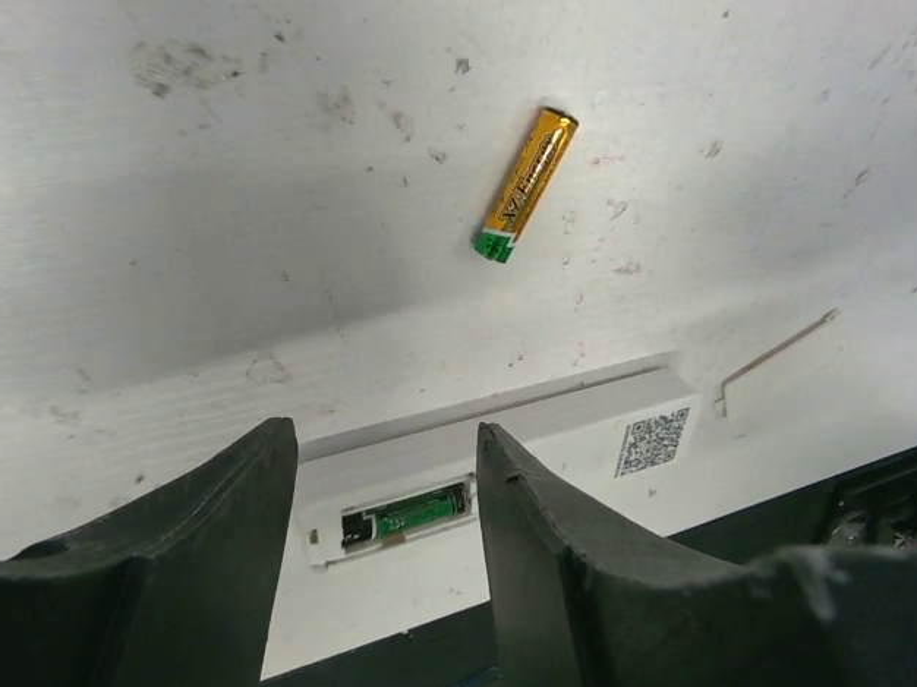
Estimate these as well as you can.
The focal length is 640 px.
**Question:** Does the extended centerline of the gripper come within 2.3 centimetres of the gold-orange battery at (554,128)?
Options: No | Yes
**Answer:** No

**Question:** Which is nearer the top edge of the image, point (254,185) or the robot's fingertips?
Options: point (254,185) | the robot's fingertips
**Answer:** point (254,185)

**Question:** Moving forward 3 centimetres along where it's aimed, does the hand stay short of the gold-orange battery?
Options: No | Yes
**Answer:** Yes

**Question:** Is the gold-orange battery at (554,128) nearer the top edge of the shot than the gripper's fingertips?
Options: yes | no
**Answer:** yes

